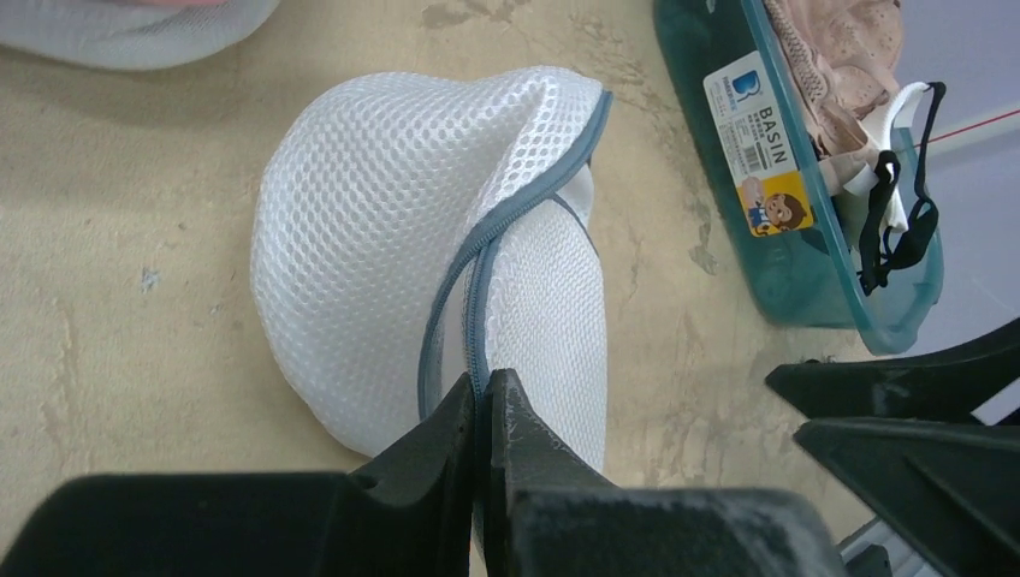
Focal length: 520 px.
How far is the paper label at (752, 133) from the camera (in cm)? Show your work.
Real size ≈ 12.3 cm
Edge pixels: (730, 64), (784, 231)
Size in the image = √((784 − 730)² + (231 − 64)²) = 176 px
Depth = focal length × real size / size in the image = 520 × 12.3 / 176 = 36.3 cm
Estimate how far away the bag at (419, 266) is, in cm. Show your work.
Real size ≈ 11.8 cm
Edge pixels: (251, 265), (599, 268)
Size in the image = √((599 − 251)² + (268 − 265)²) = 348 px
Depth = focal length × real size / size in the image = 520 × 11.8 / 348 = 17.6 cm
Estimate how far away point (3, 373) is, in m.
0.15
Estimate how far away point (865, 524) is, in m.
0.48
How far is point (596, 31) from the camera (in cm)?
35.6
